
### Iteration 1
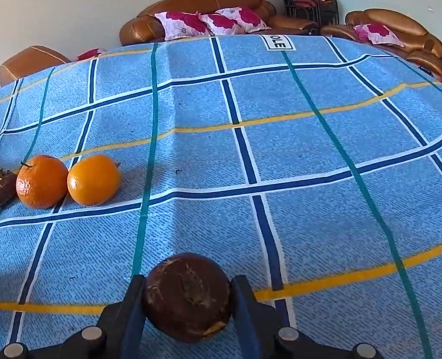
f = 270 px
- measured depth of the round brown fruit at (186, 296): 95 mm.
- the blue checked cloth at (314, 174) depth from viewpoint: 186 mm.
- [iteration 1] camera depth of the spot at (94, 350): 57 mm.

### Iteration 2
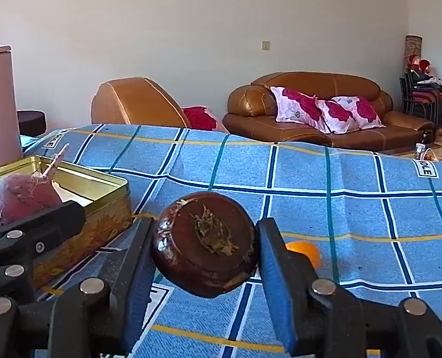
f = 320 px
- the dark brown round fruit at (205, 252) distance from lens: 104 mm.

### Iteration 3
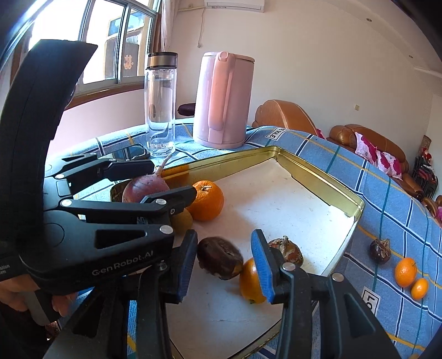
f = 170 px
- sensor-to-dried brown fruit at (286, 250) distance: 143 mm.
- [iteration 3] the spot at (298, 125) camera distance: 1078 mm.

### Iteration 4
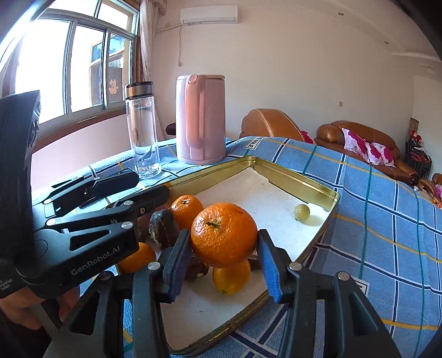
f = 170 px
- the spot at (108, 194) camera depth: 142 mm.
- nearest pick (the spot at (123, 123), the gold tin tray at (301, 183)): The gold tin tray at (301, 183).
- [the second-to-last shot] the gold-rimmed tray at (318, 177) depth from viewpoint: 249 mm.
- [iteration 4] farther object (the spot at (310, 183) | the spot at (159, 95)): The spot at (159, 95).
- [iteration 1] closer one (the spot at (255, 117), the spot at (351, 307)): The spot at (351, 307).
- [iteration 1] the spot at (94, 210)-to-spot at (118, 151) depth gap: 51 mm.
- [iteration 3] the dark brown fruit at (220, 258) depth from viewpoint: 100 mm.
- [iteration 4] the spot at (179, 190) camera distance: 256 mm.
